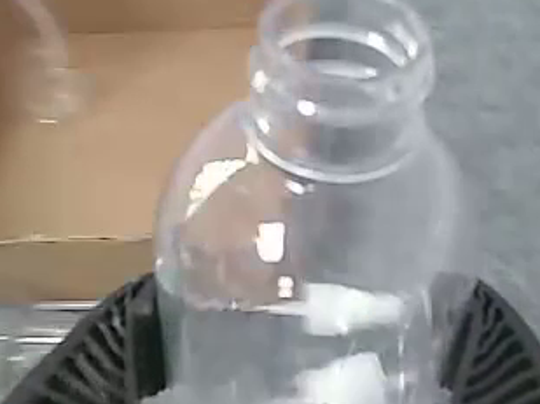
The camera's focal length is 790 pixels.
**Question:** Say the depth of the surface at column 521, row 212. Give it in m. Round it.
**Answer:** 0.32 meters

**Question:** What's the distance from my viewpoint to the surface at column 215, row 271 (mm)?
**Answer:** 115 millimeters

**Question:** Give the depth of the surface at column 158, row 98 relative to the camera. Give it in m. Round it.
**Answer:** 0.38 meters

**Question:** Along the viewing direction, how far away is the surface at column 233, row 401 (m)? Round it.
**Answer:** 0.12 meters

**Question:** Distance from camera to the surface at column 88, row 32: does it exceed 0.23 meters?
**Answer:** yes

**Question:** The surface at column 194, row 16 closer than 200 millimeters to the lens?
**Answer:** no

